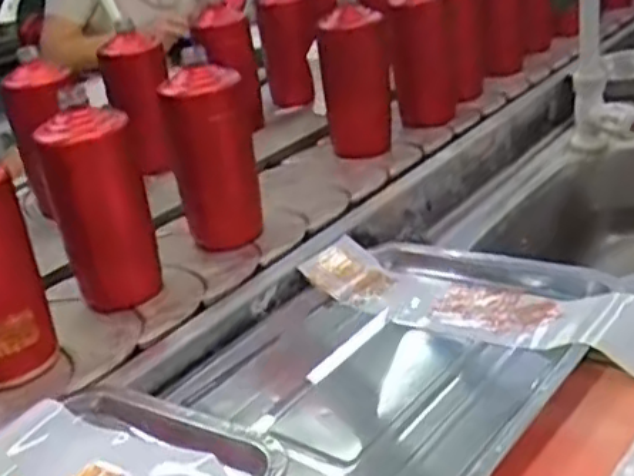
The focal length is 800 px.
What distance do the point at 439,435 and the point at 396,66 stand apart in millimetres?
551

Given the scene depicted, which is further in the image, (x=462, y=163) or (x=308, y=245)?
(x=462, y=163)

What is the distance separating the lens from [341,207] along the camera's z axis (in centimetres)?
84.2

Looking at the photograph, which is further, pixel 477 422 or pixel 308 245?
pixel 308 245

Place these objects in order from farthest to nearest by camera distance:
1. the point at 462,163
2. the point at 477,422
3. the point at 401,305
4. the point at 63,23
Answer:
the point at 63,23 > the point at 462,163 > the point at 401,305 > the point at 477,422

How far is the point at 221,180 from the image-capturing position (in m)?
0.783

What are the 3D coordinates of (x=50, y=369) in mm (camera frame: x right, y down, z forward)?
(-217, 107, 650)

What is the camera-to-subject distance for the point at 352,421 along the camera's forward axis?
0.682 meters

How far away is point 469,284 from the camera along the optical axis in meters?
0.693

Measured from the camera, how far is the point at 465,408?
2.056 feet

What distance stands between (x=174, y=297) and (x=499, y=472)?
0.356 metres

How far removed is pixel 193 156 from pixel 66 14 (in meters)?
1.072

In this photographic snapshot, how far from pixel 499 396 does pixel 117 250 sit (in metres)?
0.341

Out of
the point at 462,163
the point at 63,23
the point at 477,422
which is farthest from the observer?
the point at 63,23

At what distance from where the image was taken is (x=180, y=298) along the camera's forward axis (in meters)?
0.721

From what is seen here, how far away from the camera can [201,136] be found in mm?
765

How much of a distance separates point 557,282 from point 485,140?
1.208ft

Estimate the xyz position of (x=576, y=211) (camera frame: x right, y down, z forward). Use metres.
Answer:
(0.331, -0.034, 1.027)

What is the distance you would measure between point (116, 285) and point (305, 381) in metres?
0.187

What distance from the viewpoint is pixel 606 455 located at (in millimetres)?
485

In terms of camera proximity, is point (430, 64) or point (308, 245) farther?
point (430, 64)

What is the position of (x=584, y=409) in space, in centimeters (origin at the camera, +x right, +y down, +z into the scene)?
(17.2, 11.0, 51.6)

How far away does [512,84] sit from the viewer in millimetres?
1131
